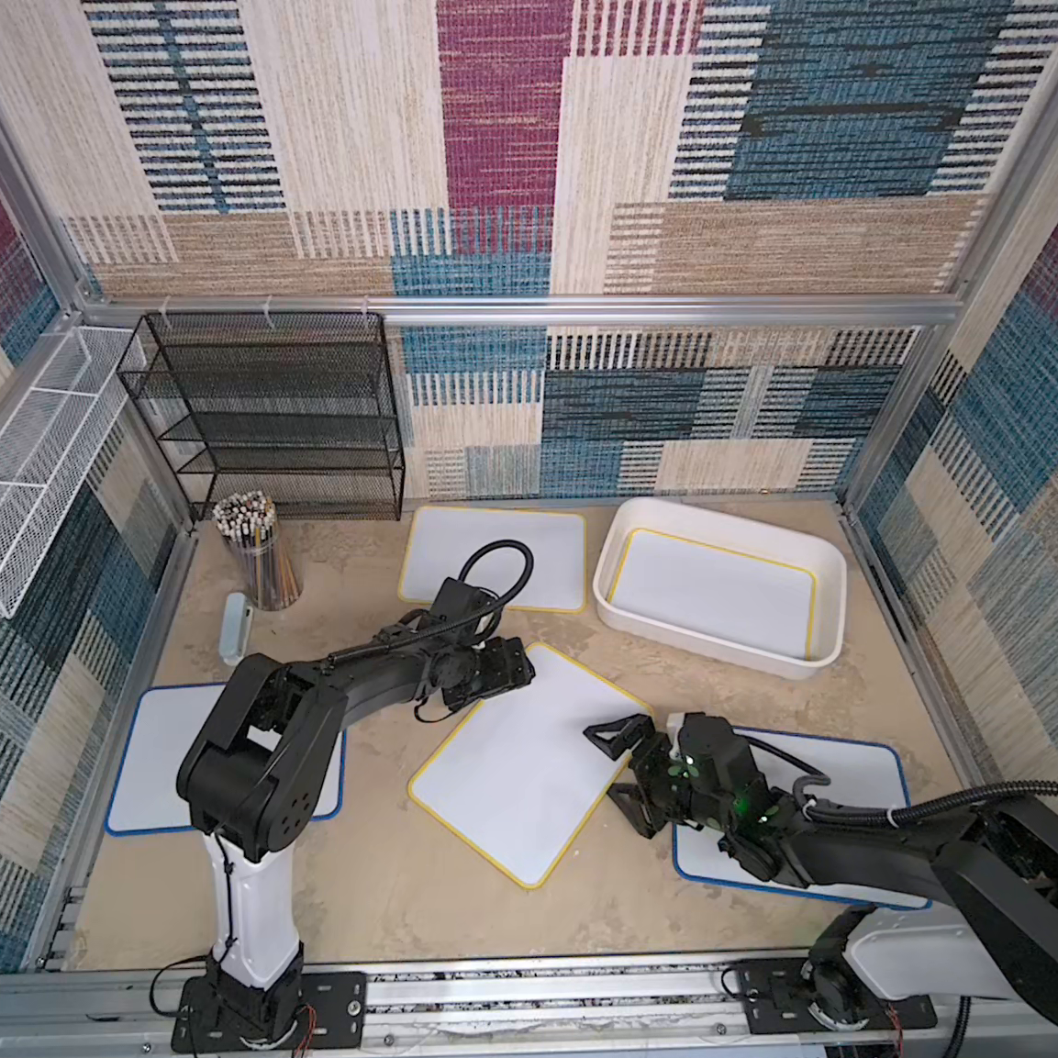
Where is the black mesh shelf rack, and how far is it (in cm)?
(295, 407), 111.5 cm
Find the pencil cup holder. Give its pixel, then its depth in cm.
(246, 520), 95.9 cm
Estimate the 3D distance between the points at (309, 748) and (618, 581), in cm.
69.8
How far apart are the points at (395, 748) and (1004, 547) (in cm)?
84.5
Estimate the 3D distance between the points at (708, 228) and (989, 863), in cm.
77.9
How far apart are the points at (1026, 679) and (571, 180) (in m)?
0.840
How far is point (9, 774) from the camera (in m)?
0.821
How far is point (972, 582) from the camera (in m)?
0.973
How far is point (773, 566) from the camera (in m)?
1.124
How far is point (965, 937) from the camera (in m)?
0.517
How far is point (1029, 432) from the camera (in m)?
0.858
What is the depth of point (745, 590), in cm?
110.2
